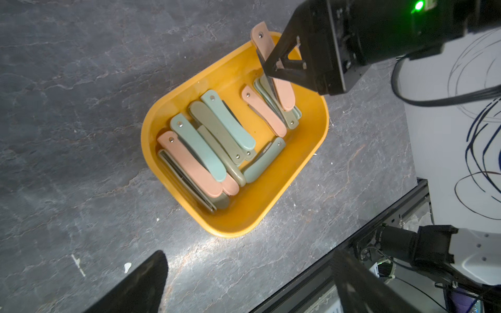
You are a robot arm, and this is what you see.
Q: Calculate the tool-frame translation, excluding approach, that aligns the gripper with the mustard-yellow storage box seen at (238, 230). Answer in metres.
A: Go 0.011 metres left and 0.069 metres down.
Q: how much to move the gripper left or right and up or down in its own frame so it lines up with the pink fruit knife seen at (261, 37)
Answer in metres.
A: It's 0.016 metres right and 0.113 metres up in the gripper's frame.
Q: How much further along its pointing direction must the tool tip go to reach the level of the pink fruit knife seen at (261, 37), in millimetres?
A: It's 177 millimetres.
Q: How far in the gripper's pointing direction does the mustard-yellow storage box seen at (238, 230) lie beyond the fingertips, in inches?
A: 3.2 inches forward.
